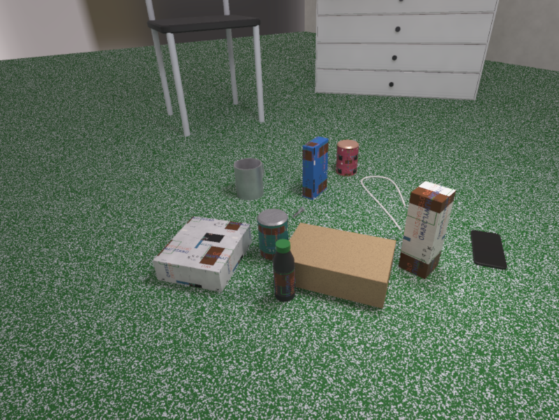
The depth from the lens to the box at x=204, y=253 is 0.85 m.
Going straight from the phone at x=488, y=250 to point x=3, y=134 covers 2.14 m.
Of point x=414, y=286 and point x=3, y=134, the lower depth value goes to point x=414, y=286.
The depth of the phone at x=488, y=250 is 0.90 m.
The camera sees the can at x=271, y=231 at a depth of 0.86 m.
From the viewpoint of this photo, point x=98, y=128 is 1.85 m away.
